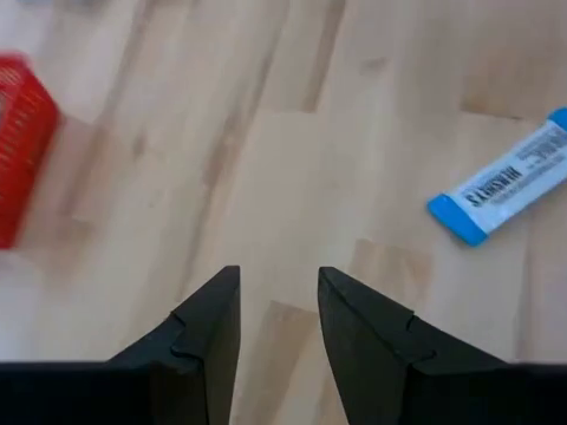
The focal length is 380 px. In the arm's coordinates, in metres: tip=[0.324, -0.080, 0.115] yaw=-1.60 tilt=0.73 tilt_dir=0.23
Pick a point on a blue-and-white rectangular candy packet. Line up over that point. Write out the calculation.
Blue-and-white rectangular candy packet: pixel (517, 175)
Going straight down, the gripper lands at: (310, 318)
Offset right in the picture ≈ 0.117 m
Offset up in the picture ≈ 0.070 m
Picture right, in the arm's axes = (cos(yaw), sin(yaw)) = (cos(-1.60), sin(-1.60)) = (-0.029, -1.000)
Picture up, in the arm's axes = (-sin(yaw), cos(yaw)) = (1.000, -0.029)
Move = offset right × picture right + offset up × picture up = 0.117 × (-0.029, -1.000) + 0.070 × (1.000, -0.029) = (0.067, -0.119) m
Target = tip + move = (0.324, -0.080) + (0.067, -0.119) = (0.391, -0.199) m
Length of the move = √(0.067² + (-0.119)²) = 0.137 m
Lined up before moving (within 0.02 m)? 0.137 ≥ 0.02, so no
